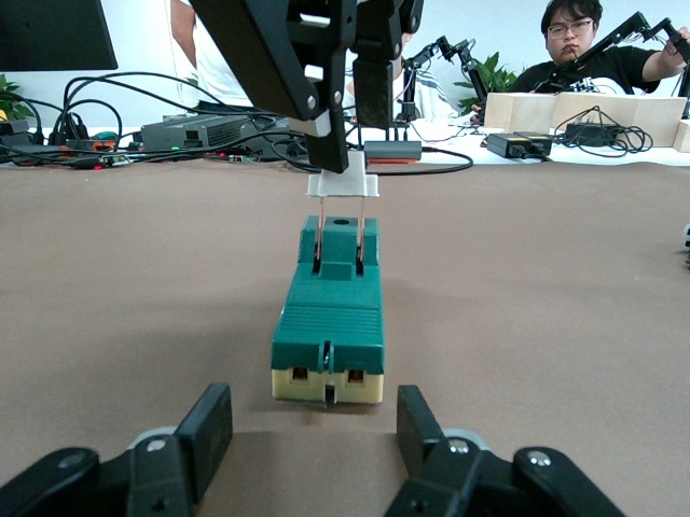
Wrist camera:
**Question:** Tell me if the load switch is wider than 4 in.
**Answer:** no

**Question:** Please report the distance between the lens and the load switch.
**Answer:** 6.6 in

